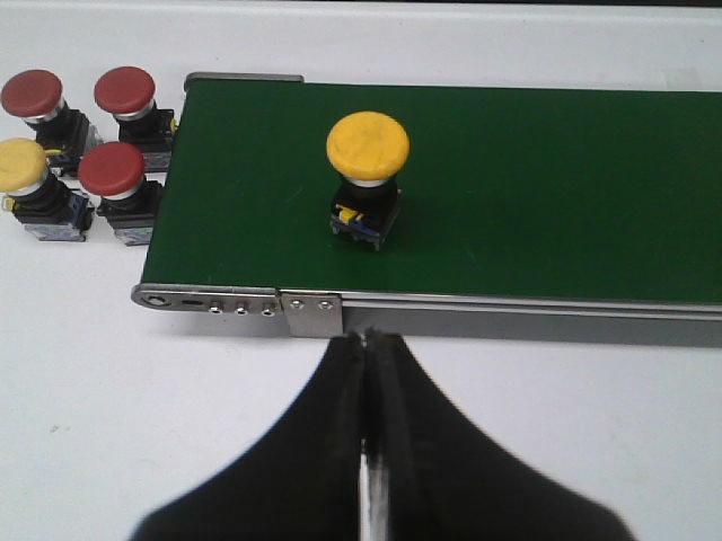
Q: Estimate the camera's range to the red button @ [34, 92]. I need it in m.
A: 0.354 metres, roughly.
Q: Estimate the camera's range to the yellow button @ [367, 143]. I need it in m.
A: 0.259 metres, roughly.
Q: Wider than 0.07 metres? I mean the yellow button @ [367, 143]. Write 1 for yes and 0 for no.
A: 0
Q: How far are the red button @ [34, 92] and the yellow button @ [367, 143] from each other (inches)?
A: Roughly 9.3 inches.
